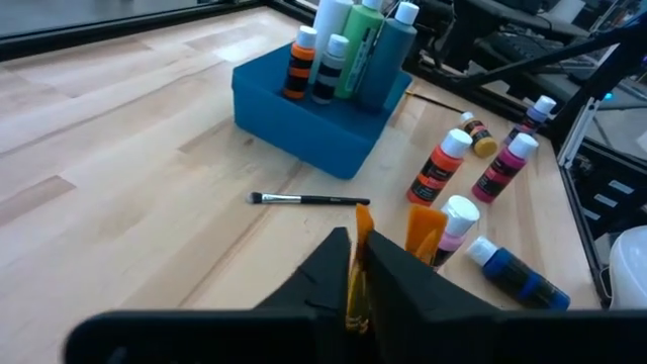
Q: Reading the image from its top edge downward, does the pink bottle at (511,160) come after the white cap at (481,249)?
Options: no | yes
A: no
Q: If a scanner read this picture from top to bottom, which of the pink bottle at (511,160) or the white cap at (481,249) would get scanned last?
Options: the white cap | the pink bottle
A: the white cap
